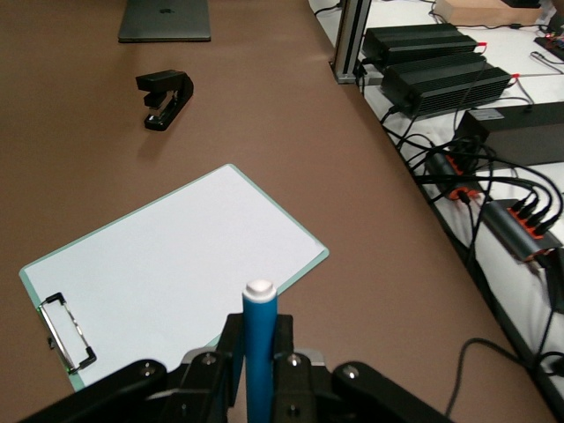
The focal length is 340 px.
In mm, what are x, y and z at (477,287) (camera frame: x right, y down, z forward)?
(251, 97, 441)

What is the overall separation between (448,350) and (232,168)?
381 millimetres

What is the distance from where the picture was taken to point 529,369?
0.369m

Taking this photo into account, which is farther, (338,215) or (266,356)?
(338,215)

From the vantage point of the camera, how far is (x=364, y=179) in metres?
0.545

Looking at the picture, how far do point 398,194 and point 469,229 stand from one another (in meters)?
0.114

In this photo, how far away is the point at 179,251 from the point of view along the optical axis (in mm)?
432

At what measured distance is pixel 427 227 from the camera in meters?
0.489

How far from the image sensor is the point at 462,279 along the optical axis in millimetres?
437

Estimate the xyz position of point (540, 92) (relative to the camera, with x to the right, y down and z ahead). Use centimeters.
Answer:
(59.9, -28.0, 78.9)

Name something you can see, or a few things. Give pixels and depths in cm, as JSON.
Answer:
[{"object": "marker", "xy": [260, 352], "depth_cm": 16.2}]

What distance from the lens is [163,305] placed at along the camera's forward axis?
0.384 m

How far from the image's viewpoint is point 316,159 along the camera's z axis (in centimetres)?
56.8

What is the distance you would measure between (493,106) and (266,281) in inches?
30.63

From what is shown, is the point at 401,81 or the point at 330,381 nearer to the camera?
the point at 330,381

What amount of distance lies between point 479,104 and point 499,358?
1.819 ft

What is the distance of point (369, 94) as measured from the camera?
72.8 centimetres

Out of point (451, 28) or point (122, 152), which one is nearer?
point (122, 152)
